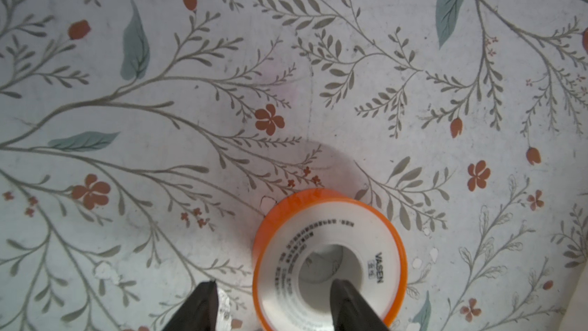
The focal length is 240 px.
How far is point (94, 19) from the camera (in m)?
0.10
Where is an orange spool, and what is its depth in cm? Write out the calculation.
Location: (316, 217)
Endpoints: (252, 285), (407, 270)
Apparent size = √((407 - 252)² + (285 - 270)²) = 156 px
Real size ≈ 7.1 cm
Depth = focal length · real size / apparent size = 240 · 7.1 / 156 = 10.9 cm
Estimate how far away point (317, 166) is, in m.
0.12
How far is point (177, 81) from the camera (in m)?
0.11
